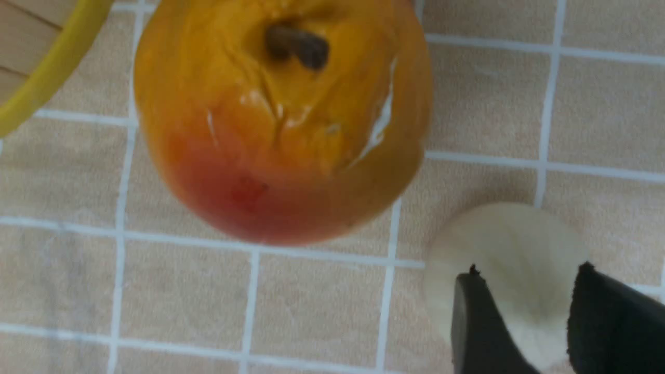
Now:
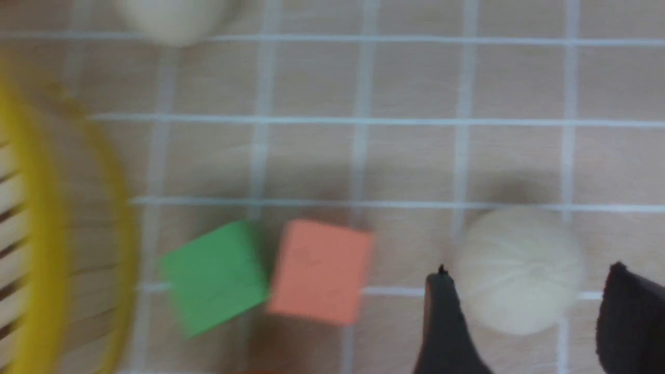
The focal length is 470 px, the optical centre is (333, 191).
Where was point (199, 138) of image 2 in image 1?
out of view
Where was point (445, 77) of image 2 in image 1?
out of view
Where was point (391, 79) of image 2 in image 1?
out of view
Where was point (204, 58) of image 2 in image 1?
out of view
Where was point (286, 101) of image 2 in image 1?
out of view
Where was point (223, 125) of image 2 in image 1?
out of view
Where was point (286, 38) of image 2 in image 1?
out of view
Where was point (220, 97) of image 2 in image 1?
out of view
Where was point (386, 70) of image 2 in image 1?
out of view
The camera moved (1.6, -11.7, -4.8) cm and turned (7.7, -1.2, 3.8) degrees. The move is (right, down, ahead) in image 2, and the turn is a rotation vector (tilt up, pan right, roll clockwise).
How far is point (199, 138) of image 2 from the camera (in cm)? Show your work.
Match in image 1: out of view, so can't triangulate
Depth: about 24.3 cm
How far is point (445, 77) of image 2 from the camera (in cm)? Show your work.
Match in image 1: out of view, so can't triangulate
Depth: about 24.0 cm
